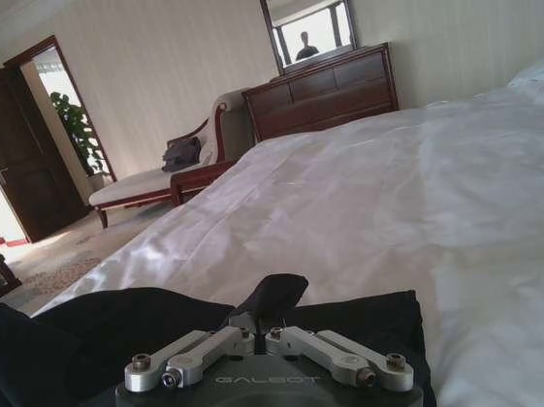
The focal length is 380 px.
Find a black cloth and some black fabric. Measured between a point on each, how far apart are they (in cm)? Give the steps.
Black cloth: at (41, 377), depth ≈ 35.2 cm
Black fabric: at (180, 155), depth ≈ 358.1 cm
Difference in the image plane ≈ 95.2 cm
Depth difference = 358.1 − 35.2 = 322.9 cm
Distance = √(difference in the image plane² + depth difference²) = √(95.2² + 322.9²) = 336.6 cm
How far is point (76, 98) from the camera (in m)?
4.700
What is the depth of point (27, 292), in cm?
289.9
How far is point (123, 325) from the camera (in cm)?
44.7
